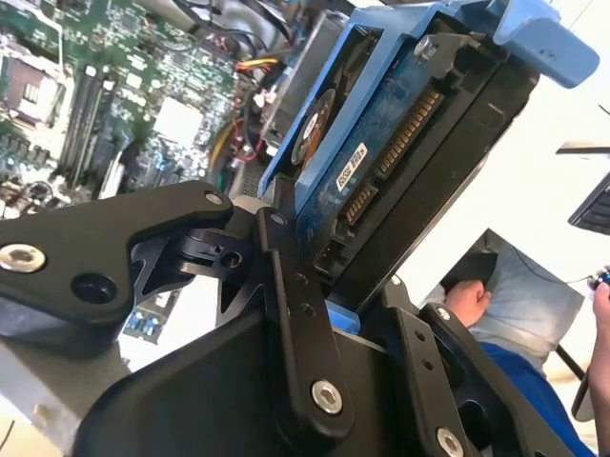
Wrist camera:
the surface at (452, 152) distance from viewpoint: 93 millimeters.
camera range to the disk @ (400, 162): 99 millimeters.
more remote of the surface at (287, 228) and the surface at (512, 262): The surface at (512, 262).
